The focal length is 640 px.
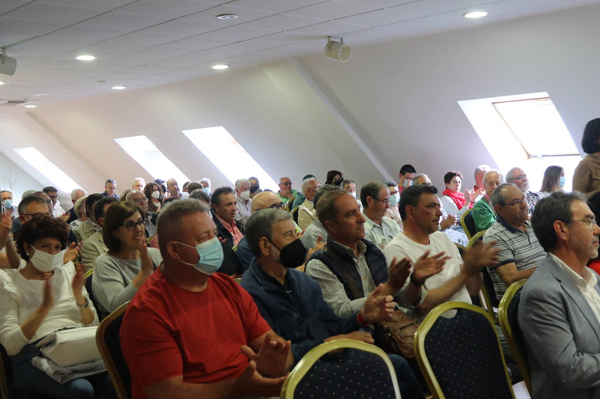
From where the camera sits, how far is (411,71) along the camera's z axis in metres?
8.35

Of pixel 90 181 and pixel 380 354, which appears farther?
pixel 90 181

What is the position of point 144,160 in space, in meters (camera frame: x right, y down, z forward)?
(-3.46, -0.86, 14.25)

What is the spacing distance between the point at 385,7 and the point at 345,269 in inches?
157

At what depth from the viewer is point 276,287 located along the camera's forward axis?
2.45 meters

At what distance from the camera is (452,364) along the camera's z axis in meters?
1.99

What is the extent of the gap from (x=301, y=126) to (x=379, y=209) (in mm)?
5929

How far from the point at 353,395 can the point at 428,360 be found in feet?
1.00

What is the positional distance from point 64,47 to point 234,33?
2.07 meters

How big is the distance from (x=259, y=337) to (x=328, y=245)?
88 cm

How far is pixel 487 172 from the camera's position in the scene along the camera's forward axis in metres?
6.29

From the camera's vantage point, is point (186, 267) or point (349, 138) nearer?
point (186, 267)

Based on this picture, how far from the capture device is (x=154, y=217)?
6221 mm

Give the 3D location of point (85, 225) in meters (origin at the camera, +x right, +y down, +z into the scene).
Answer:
(-1.80, 0.22, 5.40)

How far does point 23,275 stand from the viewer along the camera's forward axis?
2.93 metres

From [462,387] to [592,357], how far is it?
0.42 m

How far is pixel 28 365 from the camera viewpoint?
2.81 meters

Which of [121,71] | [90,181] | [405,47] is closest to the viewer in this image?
[405,47]

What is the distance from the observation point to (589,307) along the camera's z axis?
2114 mm

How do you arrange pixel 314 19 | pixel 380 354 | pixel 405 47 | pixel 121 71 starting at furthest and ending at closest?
1. pixel 121 71
2. pixel 405 47
3. pixel 314 19
4. pixel 380 354

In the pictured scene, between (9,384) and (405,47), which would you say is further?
(405,47)

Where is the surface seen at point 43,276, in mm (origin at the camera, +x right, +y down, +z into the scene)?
(-1180, 357, 2967)

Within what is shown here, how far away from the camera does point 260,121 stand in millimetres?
10836
